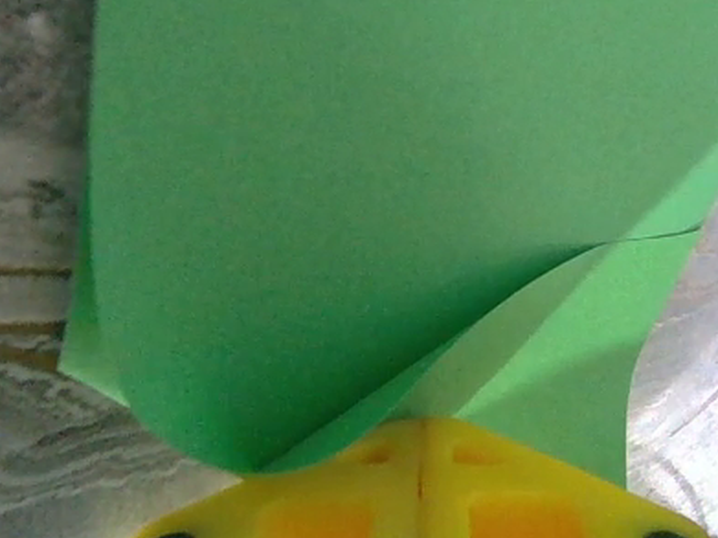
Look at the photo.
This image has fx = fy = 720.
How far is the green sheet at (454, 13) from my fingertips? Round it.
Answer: Roughly 6 cm.
